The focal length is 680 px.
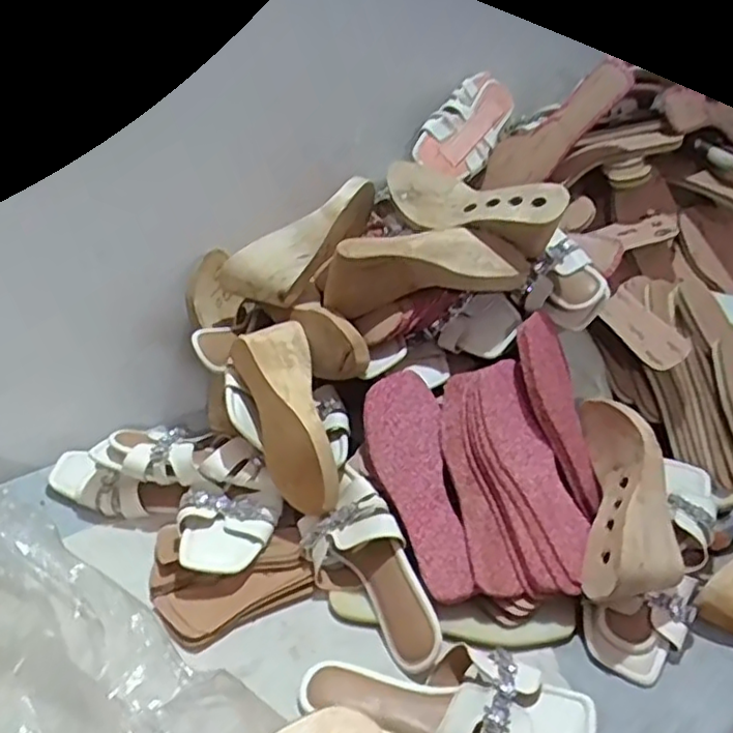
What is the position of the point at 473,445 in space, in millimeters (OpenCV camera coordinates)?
(112, 83, 710)

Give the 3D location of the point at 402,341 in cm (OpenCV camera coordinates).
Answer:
(4.1, -2.9, 78.5)

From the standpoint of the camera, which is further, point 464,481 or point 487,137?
point 487,137

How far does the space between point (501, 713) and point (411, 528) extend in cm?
18.7

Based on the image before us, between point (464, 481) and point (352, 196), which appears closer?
point (464, 481)

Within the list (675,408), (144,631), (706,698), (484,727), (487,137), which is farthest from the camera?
(487,137)

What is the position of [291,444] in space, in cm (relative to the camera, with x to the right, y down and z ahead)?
(-7.7, 8.1, 70.3)

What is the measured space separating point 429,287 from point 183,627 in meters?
0.427

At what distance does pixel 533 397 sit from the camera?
71.6cm

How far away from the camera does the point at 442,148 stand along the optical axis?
838mm

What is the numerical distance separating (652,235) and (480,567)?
43.1cm

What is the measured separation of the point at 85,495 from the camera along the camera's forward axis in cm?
77.1

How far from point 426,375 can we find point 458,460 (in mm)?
103

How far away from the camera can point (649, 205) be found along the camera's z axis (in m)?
0.819

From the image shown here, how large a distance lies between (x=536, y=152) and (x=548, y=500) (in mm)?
436

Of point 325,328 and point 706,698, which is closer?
point 706,698

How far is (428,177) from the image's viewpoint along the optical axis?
0.812 meters

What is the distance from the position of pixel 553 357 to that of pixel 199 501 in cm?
41.6

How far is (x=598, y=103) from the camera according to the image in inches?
29.26

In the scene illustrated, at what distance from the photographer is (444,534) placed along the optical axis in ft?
2.231

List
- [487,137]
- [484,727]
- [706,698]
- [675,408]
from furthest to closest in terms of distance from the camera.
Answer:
[487,137] > [675,408] > [706,698] > [484,727]

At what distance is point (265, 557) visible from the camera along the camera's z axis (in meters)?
0.709

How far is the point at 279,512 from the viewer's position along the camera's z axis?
744mm
